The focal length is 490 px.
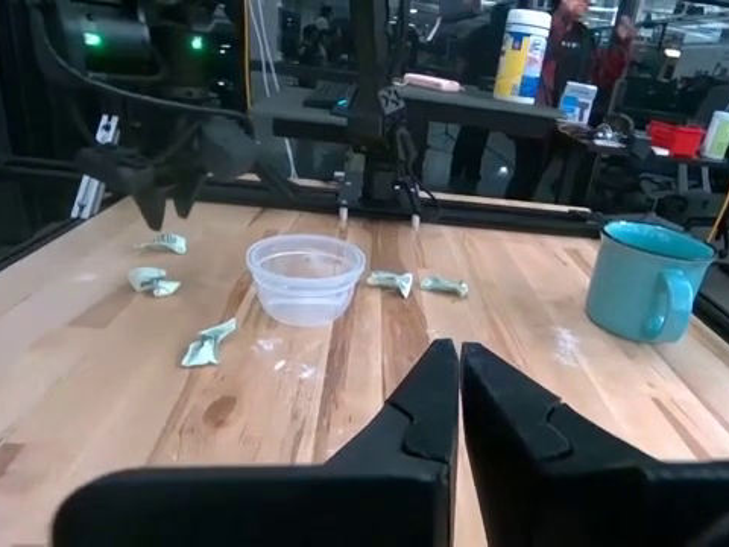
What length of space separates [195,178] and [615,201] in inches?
121.19

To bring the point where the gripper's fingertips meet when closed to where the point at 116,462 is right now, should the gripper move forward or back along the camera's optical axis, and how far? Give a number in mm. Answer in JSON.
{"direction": "forward", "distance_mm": 190}

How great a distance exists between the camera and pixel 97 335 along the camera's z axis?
412mm

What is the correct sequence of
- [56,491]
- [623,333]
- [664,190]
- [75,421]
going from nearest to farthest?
[56,491]
[75,421]
[623,333]
[664,190]

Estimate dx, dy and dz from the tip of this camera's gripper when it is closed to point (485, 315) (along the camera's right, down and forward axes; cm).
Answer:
(10.2, 2.4, 38.6)

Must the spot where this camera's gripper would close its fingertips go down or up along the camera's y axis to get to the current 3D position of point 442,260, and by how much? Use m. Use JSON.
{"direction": "up", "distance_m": 0.035}

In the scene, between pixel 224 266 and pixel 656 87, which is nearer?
pixel 224 266

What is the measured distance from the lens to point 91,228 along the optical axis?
60.8cm

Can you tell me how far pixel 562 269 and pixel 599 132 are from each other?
2227mm

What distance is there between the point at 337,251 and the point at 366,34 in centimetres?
29.7

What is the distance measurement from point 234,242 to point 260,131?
77.7 cm

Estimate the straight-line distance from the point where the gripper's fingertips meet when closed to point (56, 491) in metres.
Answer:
0.270

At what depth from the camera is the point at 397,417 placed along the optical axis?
0.230 feet

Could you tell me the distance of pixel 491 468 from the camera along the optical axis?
0.252 feet

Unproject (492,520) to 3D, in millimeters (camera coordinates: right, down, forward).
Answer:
(21, 40, 77)

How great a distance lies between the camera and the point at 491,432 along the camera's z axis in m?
0.076

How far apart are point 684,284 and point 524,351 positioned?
0.507 feet

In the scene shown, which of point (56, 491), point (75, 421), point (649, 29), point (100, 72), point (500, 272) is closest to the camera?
point (56, 491)

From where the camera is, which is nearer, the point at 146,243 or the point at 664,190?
the point at 146,243

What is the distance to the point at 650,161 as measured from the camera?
7.638ft

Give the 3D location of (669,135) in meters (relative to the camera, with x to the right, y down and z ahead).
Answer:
(1.532, -0.692, 2.330)

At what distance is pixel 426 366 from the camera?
91 mm

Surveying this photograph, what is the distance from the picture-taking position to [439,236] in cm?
69.6

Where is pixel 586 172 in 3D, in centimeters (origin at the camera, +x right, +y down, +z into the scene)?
(125.3, -56.8, 266.0)

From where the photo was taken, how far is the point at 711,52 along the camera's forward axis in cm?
321.0

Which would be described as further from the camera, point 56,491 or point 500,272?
point 500,272

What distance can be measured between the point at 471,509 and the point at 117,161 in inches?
15.07
